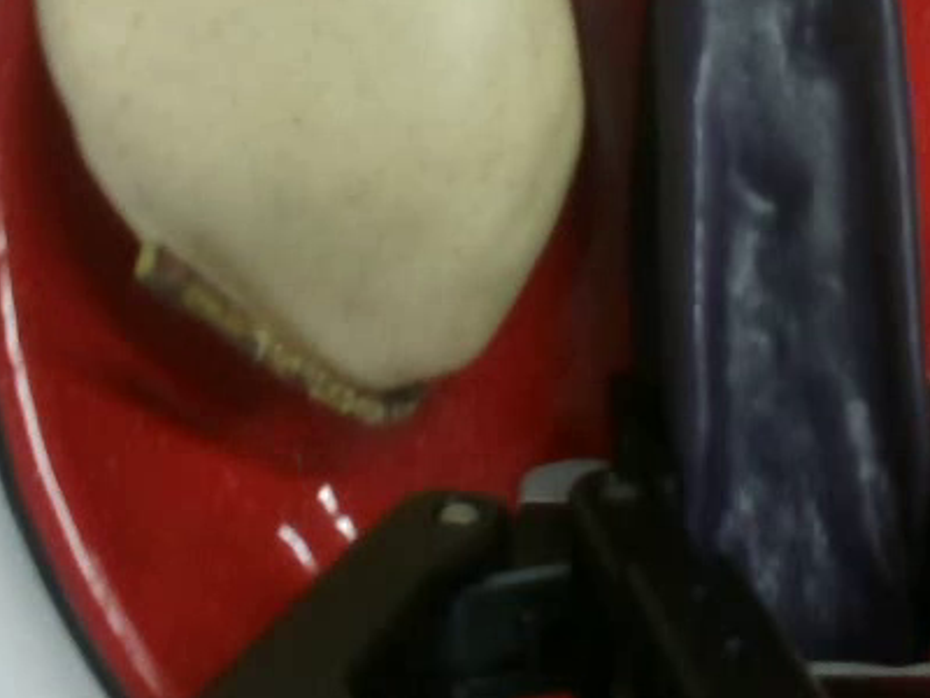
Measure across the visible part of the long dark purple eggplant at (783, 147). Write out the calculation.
Actual size ≈ 2.9 cm
Opposite edges: (655, 156), (910, 139)
Size in pixels = sqrt((910 - 655)^2 + (156 - 139)^2) = 256 px
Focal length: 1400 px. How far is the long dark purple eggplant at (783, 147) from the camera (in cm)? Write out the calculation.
Depth = focal length * actual size / size in pixels = 1400 * 2.9 / 256 = 15.9 cm
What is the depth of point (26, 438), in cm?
18.9
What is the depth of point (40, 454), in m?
0.189
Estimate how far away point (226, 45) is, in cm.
16.6
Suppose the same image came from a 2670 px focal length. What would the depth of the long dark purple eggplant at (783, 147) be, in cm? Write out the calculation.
Depth = focal length * actual size / size in pixels = 2670 * 2.9 / 256 = 30.2 cm
